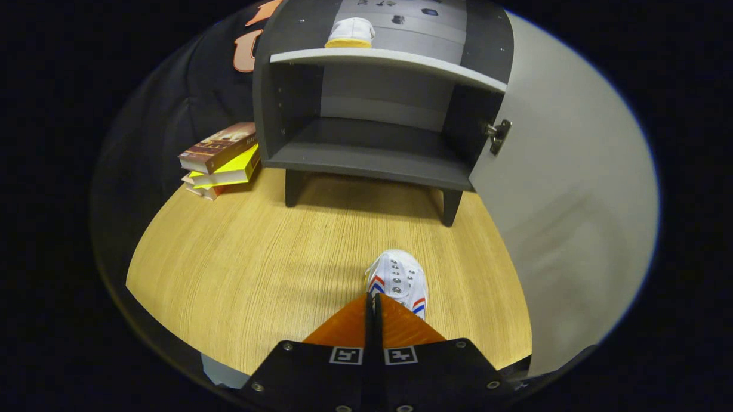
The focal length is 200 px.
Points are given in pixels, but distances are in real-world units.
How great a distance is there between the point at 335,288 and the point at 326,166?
18.9cm

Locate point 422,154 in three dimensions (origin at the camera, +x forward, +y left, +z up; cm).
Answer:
(33.1, -9.9, 10.7)

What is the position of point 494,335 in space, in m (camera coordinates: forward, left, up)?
(0.178, -0.190, -0.221)

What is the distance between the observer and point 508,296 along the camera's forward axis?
0.234 meters

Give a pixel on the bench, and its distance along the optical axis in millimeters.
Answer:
(250, 273), 232 millimeters

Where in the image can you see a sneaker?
(399,282)

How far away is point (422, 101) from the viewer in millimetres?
431

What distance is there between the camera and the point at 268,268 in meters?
0.245

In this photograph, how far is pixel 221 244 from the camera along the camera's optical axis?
0.258 metres

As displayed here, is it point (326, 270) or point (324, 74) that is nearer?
point (326, 270)

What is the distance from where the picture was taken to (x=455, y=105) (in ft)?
1.247

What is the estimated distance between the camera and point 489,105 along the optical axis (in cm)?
23.0

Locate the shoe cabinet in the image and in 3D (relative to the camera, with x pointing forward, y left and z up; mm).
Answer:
(376, 107), at (453, -23, 300)

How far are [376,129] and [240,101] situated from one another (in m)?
0.543

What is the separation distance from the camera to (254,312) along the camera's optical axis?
0.616ft

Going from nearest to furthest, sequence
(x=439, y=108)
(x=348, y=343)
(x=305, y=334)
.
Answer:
(x=348, y=343)
(x=305, y=334)
(x=439, y=108)

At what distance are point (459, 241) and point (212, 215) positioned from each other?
484mm

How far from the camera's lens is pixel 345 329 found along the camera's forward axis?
86 mm

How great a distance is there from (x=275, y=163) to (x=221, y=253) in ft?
0.621

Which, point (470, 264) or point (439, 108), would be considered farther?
point (439, 108)
